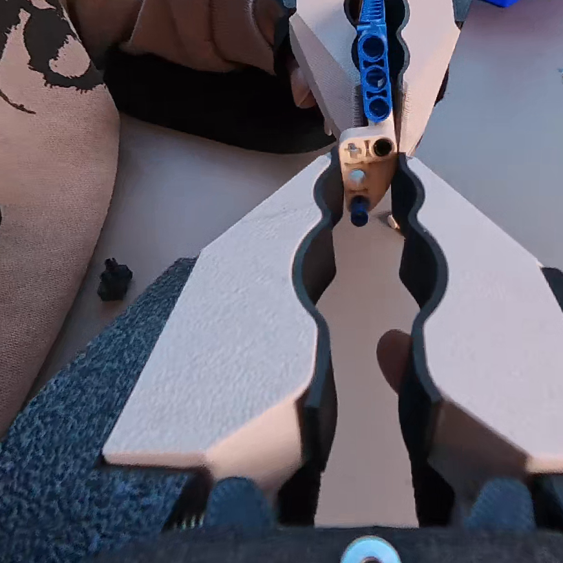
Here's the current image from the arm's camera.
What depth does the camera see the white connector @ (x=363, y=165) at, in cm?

13.3 centimeters

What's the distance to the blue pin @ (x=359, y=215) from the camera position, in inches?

5.5 inches

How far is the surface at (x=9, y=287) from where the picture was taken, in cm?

25.1 centimeters

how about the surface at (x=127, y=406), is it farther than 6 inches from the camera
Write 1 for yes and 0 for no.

0

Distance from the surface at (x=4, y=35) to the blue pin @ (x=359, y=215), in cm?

22.6 centimeters

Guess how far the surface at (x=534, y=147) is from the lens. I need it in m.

0.292 meters

